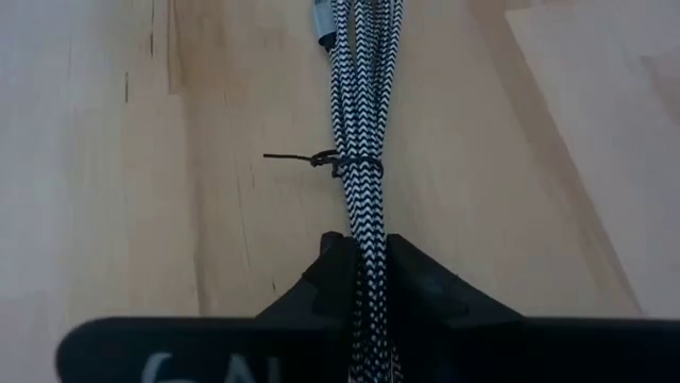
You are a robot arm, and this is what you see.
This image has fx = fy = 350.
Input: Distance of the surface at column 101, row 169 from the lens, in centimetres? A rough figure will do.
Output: 12
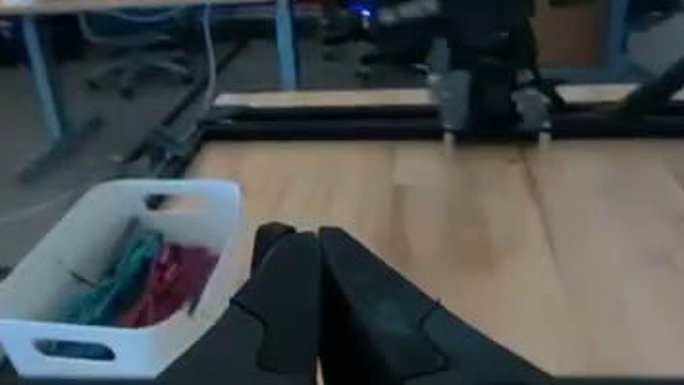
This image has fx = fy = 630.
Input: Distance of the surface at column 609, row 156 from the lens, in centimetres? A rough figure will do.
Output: 73
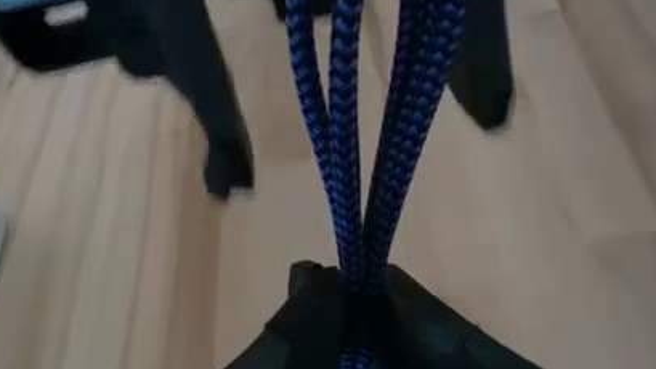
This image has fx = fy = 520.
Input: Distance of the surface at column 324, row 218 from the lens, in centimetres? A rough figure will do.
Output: 32
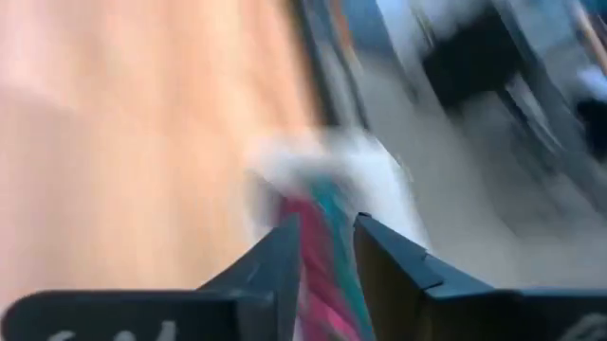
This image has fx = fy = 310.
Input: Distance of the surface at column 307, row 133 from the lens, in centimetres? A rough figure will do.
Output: 35
